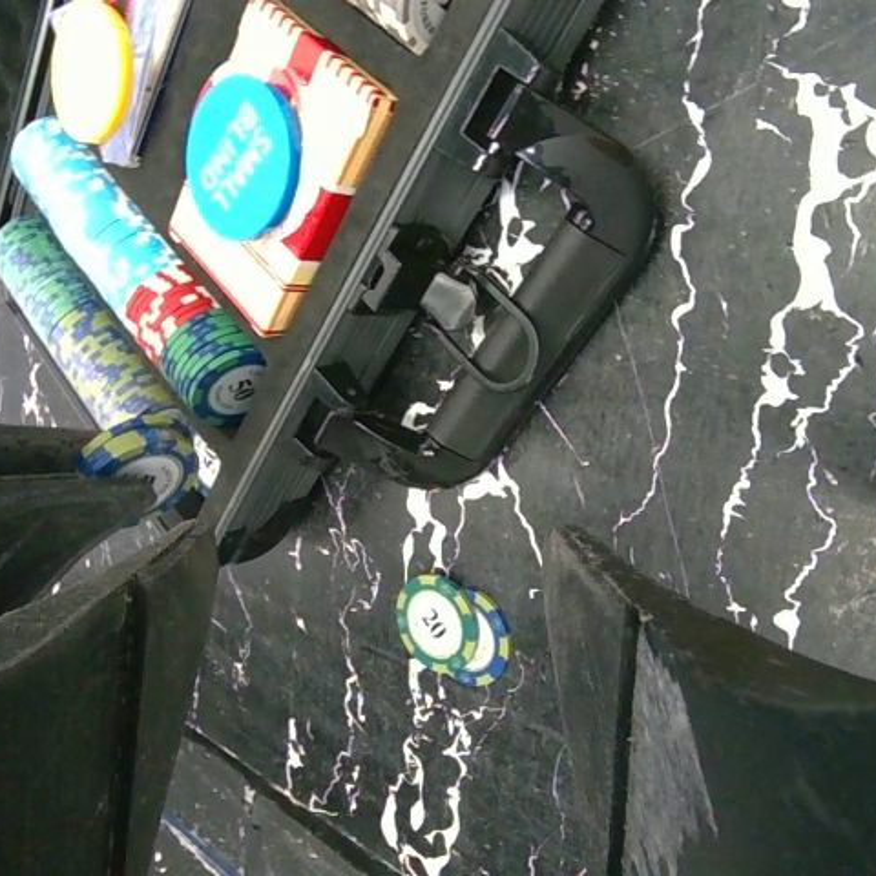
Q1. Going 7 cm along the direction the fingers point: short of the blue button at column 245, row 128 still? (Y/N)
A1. Y.

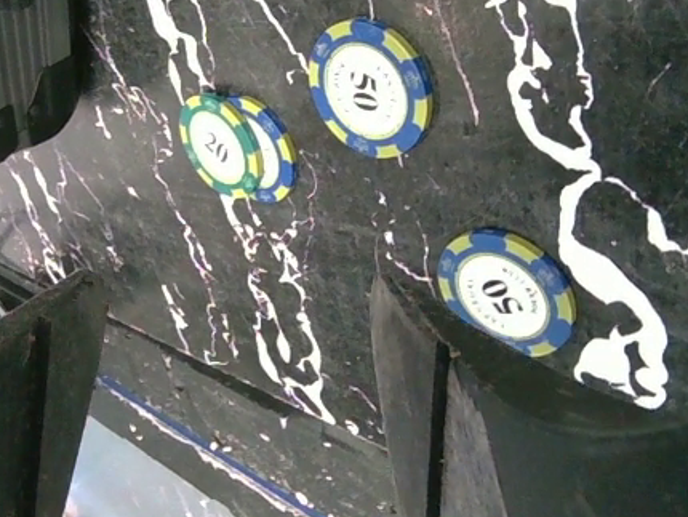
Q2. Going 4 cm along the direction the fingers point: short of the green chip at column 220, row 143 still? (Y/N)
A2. Y.

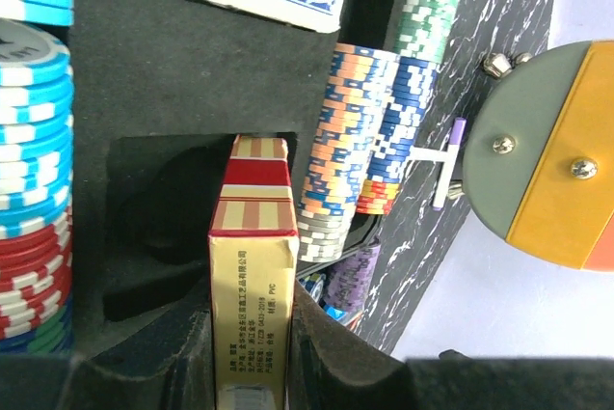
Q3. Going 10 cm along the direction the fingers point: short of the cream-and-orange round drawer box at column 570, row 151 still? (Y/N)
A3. Y.

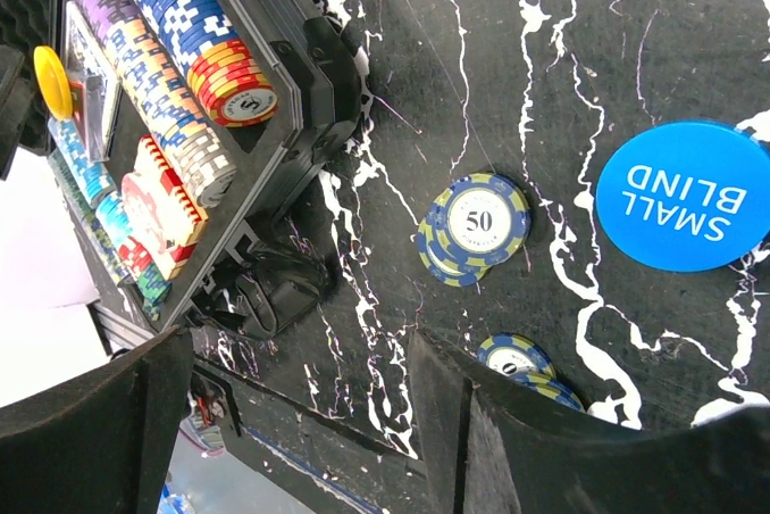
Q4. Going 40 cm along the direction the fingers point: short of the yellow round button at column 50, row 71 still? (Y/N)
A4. N.

